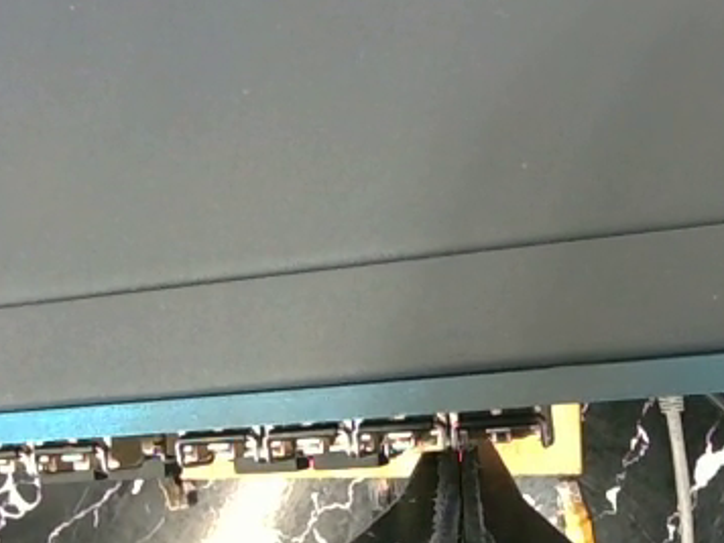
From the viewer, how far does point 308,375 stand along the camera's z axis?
110mm

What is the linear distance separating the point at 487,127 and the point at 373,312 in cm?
2.9

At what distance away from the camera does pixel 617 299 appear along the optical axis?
0.10 metres

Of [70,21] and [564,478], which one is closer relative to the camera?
[70,21]

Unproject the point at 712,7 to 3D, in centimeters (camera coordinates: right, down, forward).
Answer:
(4.4, -3.3, 9.8)

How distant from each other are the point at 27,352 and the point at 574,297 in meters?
0.08

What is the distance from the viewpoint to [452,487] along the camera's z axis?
0.369 ft

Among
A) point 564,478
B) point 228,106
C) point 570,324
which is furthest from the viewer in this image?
point 564,478

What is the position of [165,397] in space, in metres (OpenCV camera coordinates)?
(-0.028, 0.018, 0.117)

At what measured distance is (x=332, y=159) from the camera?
11.3 cm

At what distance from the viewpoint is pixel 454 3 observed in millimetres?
110

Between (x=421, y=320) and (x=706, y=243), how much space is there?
37 millimetres

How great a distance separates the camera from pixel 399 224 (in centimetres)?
10.9

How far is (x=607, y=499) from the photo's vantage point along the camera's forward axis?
0.39 m

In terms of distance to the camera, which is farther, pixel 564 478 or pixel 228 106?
pixel 564 478

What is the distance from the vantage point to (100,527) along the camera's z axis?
1.567 feet

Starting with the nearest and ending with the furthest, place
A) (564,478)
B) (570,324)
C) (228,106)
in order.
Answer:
(570,324) < (228,106) < (564,478)

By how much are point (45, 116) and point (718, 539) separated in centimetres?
36.9

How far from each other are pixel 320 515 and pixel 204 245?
34.9 cm

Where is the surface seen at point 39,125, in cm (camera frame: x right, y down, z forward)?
(-4.8, -2.2, 13.0)

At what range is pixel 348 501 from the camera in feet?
1.42

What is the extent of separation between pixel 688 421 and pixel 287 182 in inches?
13.23

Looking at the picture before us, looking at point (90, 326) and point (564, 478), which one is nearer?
point (90, 326)
